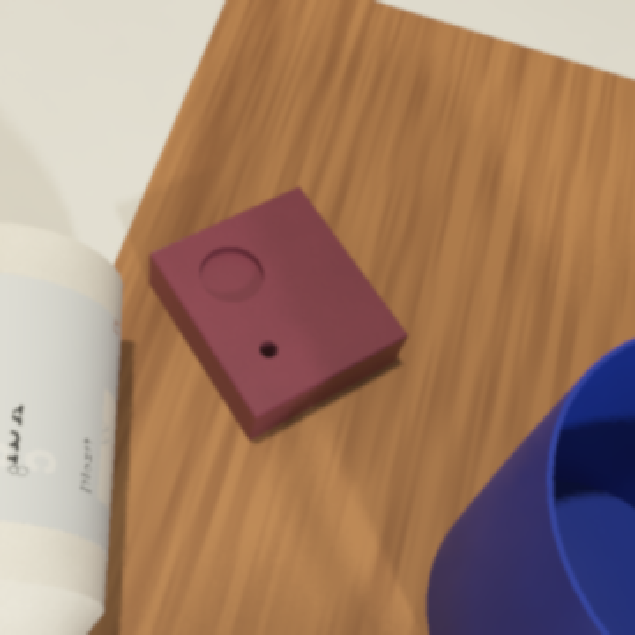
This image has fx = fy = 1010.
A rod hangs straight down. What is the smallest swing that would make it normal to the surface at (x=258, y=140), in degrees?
0
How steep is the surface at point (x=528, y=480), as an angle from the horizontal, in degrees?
90
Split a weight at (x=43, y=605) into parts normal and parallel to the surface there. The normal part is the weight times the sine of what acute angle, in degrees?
38
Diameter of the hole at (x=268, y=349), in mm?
6
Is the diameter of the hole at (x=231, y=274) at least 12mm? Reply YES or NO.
YES
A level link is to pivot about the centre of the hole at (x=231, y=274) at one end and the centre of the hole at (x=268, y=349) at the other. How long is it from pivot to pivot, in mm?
28
